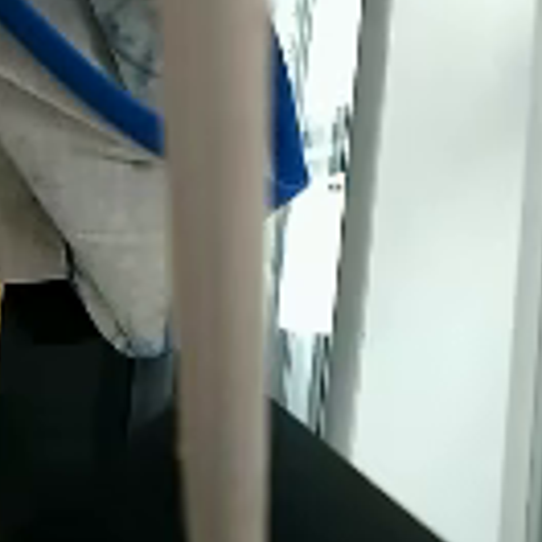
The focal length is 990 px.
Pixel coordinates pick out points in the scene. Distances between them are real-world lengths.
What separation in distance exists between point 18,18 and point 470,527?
0.22 metres

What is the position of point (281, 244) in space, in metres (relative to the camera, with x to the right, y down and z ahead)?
(0.003, -0.008, 0.307)

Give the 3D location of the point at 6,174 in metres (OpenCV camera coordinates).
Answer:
(-0.063, -0.023, 0.233)

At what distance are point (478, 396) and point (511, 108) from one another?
100 millimetres

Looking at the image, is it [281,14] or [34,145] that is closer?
[34,145]

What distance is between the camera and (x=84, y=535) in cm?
8.0

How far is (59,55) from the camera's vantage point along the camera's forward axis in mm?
204

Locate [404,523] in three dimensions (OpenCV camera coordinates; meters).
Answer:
(0.011, 0.021, 0.083)

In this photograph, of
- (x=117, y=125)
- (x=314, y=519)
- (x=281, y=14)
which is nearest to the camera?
(x=314, y=519)

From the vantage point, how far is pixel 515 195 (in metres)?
0.35

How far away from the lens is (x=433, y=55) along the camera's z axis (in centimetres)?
33.4

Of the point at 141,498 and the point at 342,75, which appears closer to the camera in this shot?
the point at 141,498

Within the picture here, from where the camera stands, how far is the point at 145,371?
0.28m

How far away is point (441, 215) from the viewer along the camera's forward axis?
1.091 feet

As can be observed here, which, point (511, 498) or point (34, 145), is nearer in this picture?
point (34, 145)

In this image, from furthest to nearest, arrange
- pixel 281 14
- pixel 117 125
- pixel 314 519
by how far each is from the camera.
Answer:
pixel 281 14
pixel 117 125
pixel 314 519

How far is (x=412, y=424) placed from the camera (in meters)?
0.32

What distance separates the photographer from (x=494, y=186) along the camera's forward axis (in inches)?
13.56

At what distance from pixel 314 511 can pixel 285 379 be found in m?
0.22

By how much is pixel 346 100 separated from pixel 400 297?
0.07 meters

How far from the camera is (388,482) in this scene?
0.32 metres

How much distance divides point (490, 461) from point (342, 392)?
0.06 metres

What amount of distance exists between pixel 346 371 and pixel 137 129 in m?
0.13
